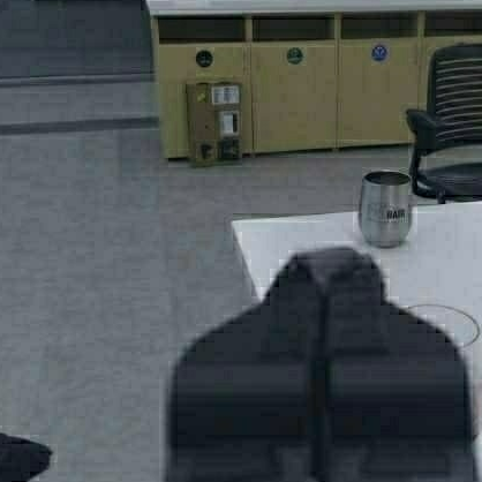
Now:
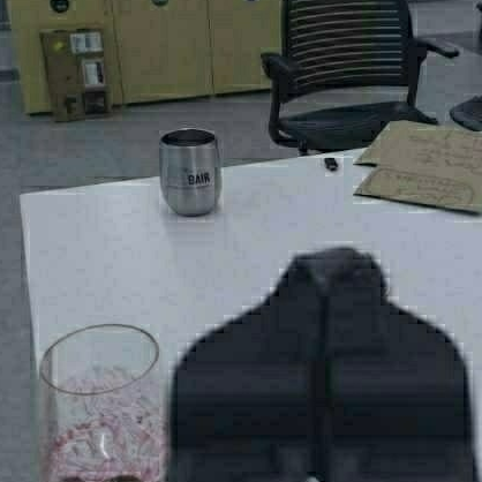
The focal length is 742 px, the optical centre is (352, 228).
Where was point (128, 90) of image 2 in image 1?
[258, 141]
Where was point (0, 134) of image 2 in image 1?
[142, 175]
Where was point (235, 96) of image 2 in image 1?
[356, 150]
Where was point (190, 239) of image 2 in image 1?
[387, 267]
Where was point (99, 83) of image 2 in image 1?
[234, 133]
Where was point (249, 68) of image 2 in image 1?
[372, 124]
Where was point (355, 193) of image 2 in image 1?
out of view
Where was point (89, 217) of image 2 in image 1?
[294, 243]
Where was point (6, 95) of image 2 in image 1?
[146, 140]
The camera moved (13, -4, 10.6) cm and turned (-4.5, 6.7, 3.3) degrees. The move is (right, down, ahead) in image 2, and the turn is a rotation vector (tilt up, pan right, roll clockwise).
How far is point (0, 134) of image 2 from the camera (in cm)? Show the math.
Same point in image 1: (142, 175)
Lens distortion: small
With the camera's turn undone = (142, 175) rotated by (4.5, -6.7, -3.3) degrees = (38, 128)
Shift in x = 38 - 0 = 38 px
Pixels from centre = 38 - 352 = -314 px
Depth = (focal length * move right - pixels from centre * move ahead) / shift = (742 * 13 - (-314) * 10.6) / 38 = (9646 - (-3328.4)) / 38 = 12974.4 / 38 = 341.4 cm
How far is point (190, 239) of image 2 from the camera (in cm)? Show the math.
Same point in image 1: (387, 267)
Lens distortion: small
With the camera's turn undone = (387, 267) rotated by (4.5, -6.7, -3.3) degrees = (301, 209)
Shift in x = 301 - 190 = 111 px
Pixels from centre = 301 - 352 = -51 px
Depth = (focal length * move right - pixels from centre * move ahead) / shift = (742 * 13 - (-51) * 10.6) / 111 = (9646 - (-540.6)) / 111 = 10186.6 / 111 = 91.8 cm
